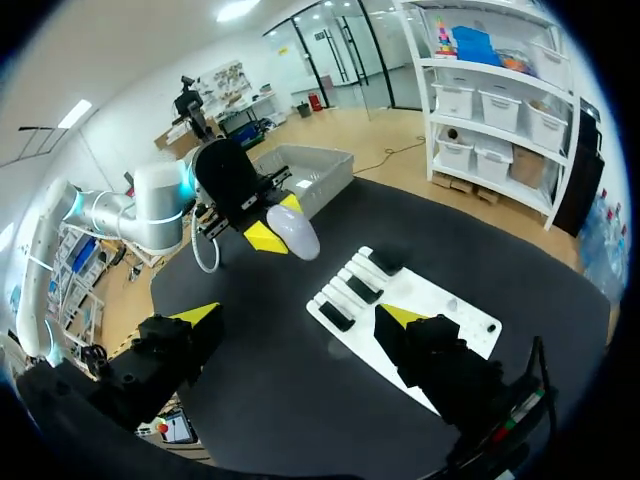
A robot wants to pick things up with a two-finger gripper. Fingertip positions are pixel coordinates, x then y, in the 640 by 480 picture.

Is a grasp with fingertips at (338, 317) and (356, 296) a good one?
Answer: No

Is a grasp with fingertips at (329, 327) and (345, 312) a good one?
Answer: Yes

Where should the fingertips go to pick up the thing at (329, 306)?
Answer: [[329, 330], [347, 310]]

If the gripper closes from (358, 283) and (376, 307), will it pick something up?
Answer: No

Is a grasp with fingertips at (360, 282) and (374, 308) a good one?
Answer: No

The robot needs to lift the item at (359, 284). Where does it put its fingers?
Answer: [[356, 303], [372, 283]]

